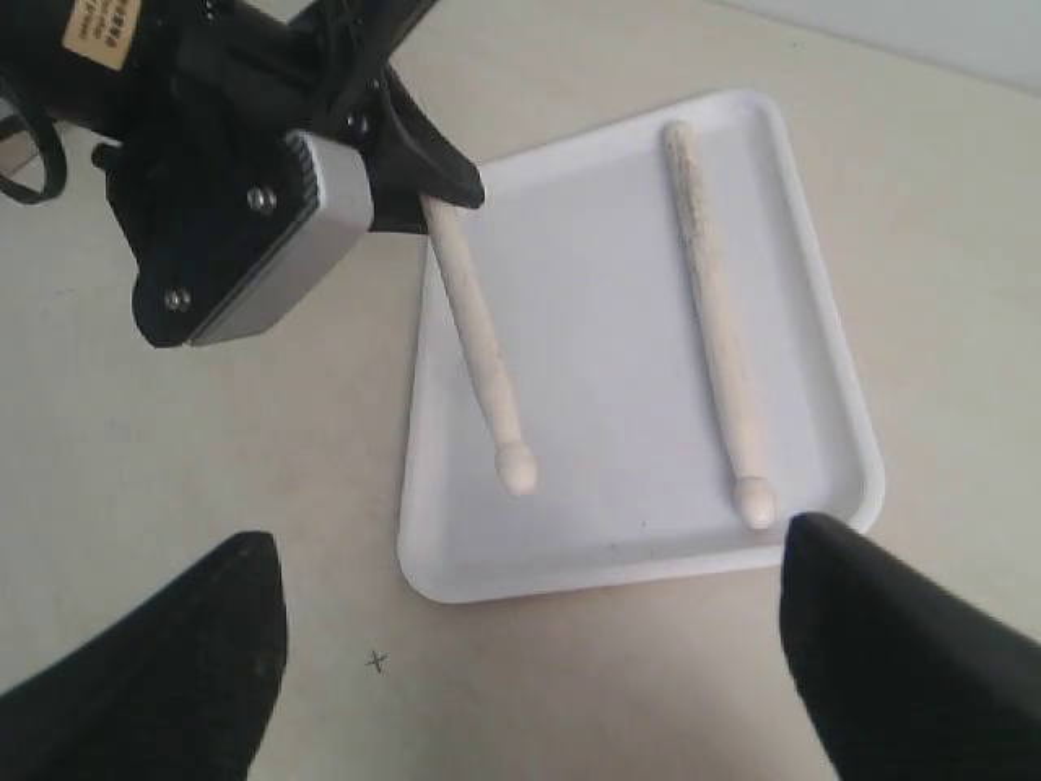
Give your best guess for how wide the tray is. [mm]
Answer: approx. 202 mm
Can you tell how far the tray is from the camera in mm?
Answer: approx. 331 mm
